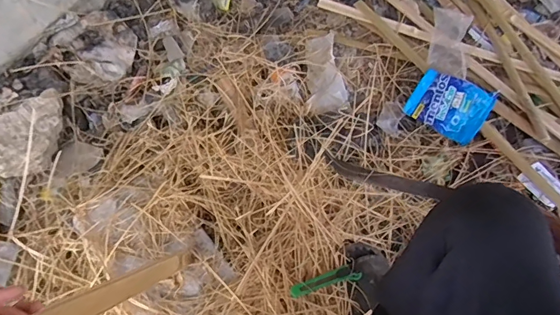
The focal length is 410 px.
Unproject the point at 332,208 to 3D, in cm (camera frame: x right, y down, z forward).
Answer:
(11.6, 11.0, 87.6)

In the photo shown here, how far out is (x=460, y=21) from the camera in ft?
3.55

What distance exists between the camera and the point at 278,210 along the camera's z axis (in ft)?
2.77

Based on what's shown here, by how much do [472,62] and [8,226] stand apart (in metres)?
1.17

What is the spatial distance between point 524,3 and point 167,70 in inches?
41.05

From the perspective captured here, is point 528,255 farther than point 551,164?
No

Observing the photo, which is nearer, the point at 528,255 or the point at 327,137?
the point at 528,255

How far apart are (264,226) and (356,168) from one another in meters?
0.23

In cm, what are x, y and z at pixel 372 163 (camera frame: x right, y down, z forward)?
(21.7, 1.4, 93.8)

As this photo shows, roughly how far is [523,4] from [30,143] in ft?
4.43

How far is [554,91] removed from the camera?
101.6 cm

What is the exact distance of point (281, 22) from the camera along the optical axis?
1.23 meters

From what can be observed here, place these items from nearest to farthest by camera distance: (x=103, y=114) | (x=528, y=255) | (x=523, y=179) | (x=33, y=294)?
1. (x=528, y=255)
2. (x=33, y=294)
3. (x=523, y=179)
4. (x=103, y=114)

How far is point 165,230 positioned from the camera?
81.7 centimetres

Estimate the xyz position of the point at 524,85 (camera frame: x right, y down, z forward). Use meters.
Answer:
(0.645, -0.188, 1.034)

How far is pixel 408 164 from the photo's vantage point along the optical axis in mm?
971

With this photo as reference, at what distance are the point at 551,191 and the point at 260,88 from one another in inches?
28.76

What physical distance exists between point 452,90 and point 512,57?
0.24 meters

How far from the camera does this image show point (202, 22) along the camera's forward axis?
47.37 inches

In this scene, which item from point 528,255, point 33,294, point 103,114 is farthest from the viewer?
point 103,114

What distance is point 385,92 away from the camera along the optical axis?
1068mm

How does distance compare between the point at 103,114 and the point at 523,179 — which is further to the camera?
the point at 103,114

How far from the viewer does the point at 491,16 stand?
1126 mm
